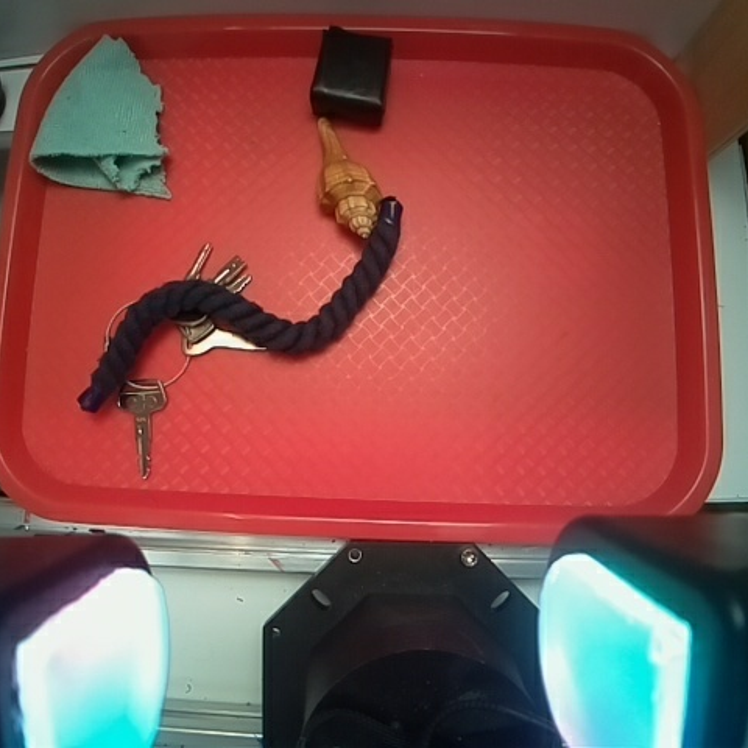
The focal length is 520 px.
What's the camera depth reading for the blue cloth (cm)? Digits only.

29.2

The black box — depth (cm)? Digits only.

29.1

The black box width (cm)? Digits only.

4.3

What distance is there between the black box at (351, 75) and the blue cloth at (98, 125) (cm)? Digits only.

15.1

